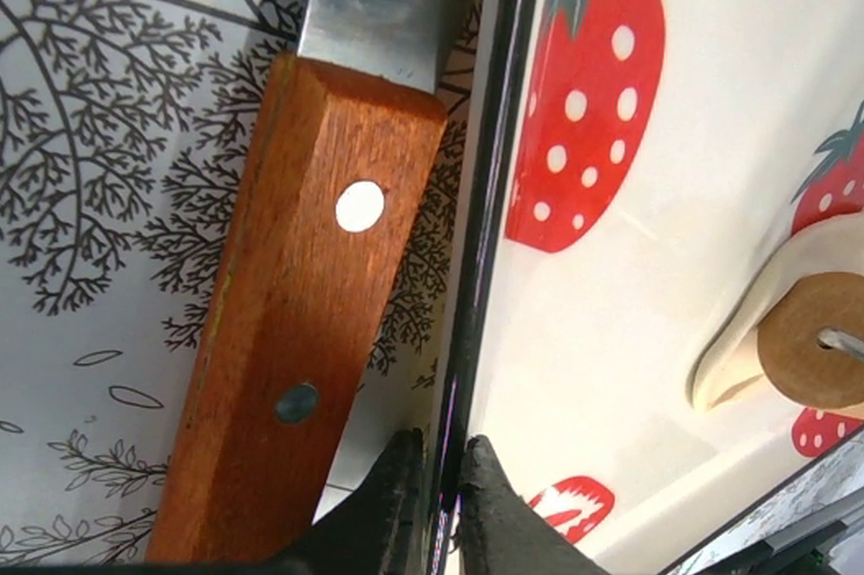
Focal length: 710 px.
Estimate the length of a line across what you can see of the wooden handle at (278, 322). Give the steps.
Real span ~ 2.3 cm
Edge pixels: (211, 304), (369, 347)
Apparent span = sqrt((369 - 211)**2 + (347 - 304)**2) = 164 px
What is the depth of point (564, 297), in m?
0.150
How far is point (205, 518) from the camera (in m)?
0.105
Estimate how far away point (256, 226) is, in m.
0.090
